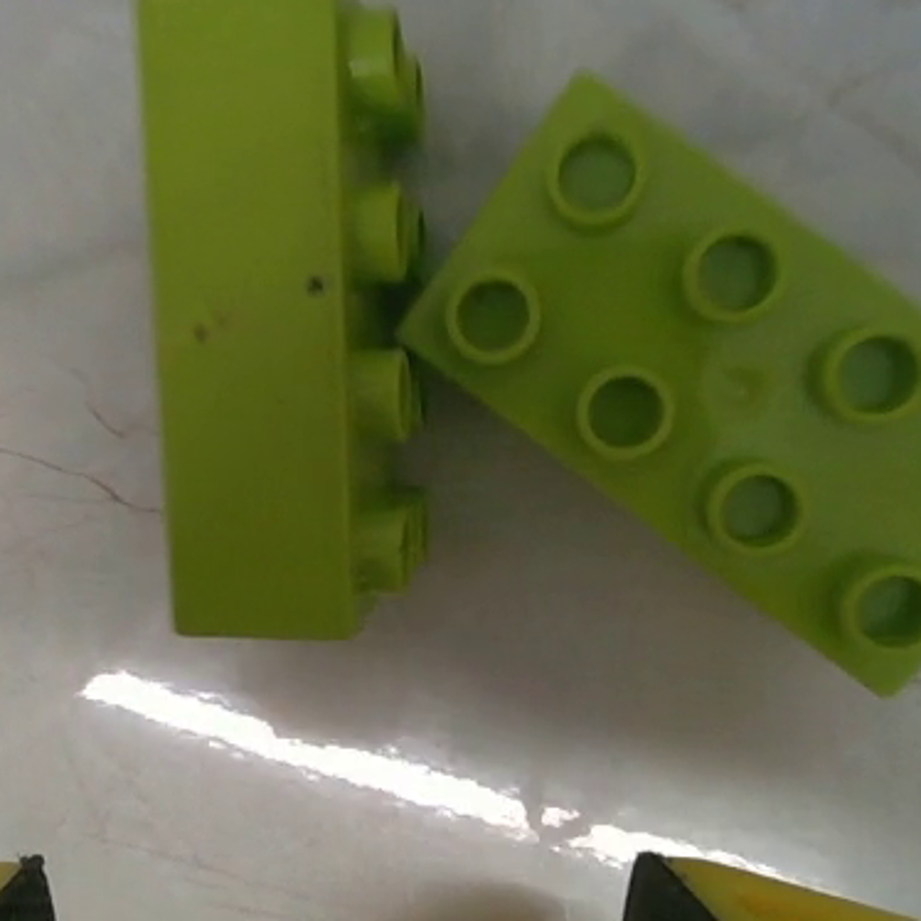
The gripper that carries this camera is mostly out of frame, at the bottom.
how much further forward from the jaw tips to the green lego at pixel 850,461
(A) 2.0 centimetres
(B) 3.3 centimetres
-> (A)
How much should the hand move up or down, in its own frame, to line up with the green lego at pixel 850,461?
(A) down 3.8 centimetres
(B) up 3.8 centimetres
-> (B)
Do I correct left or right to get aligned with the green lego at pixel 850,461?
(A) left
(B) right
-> (B)
